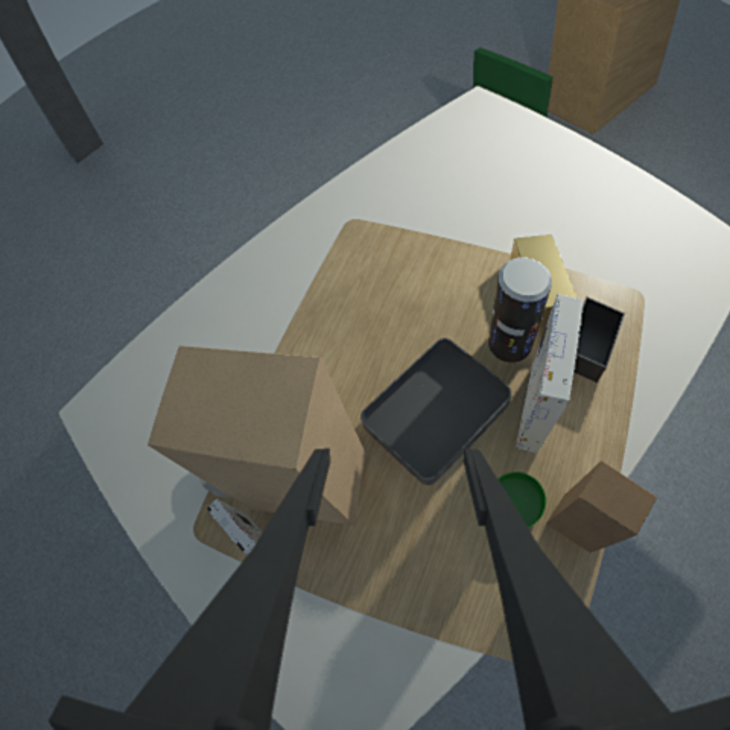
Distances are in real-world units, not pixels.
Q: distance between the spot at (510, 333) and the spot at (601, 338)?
14.5 cm
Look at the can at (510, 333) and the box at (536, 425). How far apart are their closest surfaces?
1.0 cm
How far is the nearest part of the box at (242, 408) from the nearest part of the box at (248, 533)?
0.9 cm
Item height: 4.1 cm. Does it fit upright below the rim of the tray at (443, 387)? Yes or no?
no
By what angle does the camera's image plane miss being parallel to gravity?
62°
